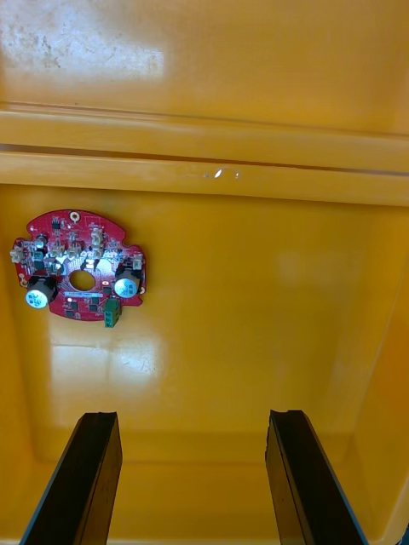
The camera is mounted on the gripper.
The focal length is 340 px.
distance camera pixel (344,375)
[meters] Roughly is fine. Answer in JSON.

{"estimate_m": 0.29}

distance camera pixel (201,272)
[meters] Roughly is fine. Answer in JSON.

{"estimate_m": 0.25}

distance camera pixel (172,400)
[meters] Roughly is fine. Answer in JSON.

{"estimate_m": 0.29}

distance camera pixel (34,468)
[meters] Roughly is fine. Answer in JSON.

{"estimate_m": 0.31}

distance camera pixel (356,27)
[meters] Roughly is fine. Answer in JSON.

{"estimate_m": 0.19}

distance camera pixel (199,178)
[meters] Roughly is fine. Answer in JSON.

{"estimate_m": 0.16}

